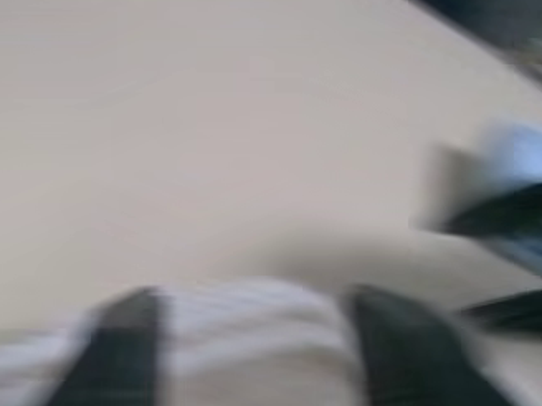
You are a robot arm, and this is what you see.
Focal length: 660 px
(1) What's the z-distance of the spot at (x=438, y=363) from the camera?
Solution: Approx. 0.076m.
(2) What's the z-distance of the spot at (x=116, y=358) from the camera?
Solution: Approx. 0.076m.
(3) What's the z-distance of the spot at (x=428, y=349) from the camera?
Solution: Approx. 0.079m.
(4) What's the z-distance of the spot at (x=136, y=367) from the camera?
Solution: Approx. 0.075m.
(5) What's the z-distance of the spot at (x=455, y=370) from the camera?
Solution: Approx. 0.075m.
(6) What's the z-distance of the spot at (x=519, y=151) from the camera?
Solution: Approx. 0.418m.
